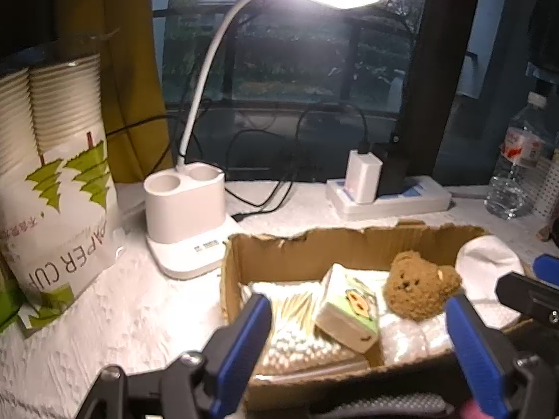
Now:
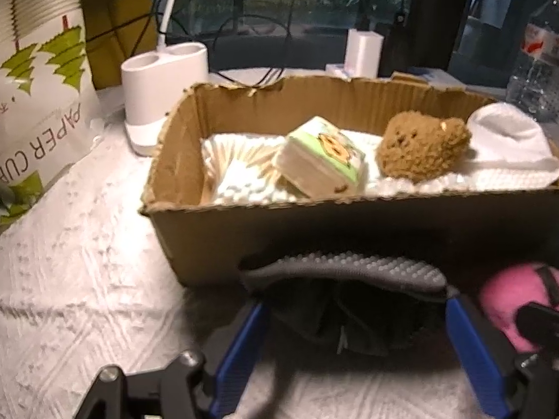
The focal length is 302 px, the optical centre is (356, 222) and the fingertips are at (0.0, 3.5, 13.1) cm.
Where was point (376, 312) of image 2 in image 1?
out of view
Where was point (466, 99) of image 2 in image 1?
[456, 231]
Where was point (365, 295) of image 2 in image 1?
[391, 418]
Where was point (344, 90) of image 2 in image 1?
[358, 238]
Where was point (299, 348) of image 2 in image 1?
out of view
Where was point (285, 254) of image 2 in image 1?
[342, 402]
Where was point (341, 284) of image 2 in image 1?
[376, 413]
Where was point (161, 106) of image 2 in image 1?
[185, 231]
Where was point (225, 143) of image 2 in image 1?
[264, 293]
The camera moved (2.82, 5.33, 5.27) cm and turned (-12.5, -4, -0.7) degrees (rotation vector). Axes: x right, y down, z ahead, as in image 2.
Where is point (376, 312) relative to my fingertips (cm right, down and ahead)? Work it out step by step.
In image 1: out of view, so can't triangulate
Depth ≈ 12.5 cm
Right of the camera = (x - centre x) · depth / focal length = (376 - 356) · 12.5 / 302 = 0.8 cm
Down from the camera = (y - centre y) · depth / focal length = (312 - 222) · 12.5 / 302 = 3.7 cm
Offset = (right, down, depth) - fingertips = (0.8, 3.7, 12.5) - (0.0, 3.5, 13.1) = (0.8, 0.2, -0.6) cm
Between the fingers? yes
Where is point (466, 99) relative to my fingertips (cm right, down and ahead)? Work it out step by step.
In image 1: (456, 231)
Lens distortion: too large to triangulate
Depth ≈ 23.5 cm
Right of the camera ≈ 9.6 cm
Down from the camera ≈ -10.7 cm
Offset = (right, down, depth) - fingertips = (9.6, -10.7, 23.5) - (0.0, 3.5, 13.1) = (9.6, -14.2, 10.4) cm
Between the fingers? no
